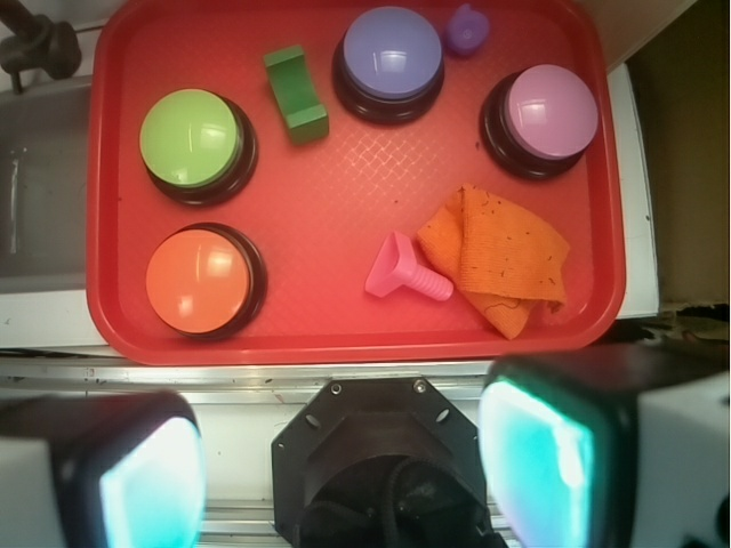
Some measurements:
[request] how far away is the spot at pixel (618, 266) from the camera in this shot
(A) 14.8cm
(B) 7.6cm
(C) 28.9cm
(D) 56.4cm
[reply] C
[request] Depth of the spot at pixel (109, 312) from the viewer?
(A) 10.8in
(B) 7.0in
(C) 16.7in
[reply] A
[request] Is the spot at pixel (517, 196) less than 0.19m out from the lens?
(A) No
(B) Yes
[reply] A
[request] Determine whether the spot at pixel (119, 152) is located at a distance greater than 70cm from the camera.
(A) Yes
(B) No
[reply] B
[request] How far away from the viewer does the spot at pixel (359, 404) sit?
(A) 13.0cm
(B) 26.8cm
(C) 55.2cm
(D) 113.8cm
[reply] B
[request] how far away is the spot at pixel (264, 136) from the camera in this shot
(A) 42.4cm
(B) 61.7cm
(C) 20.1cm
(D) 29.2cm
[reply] D
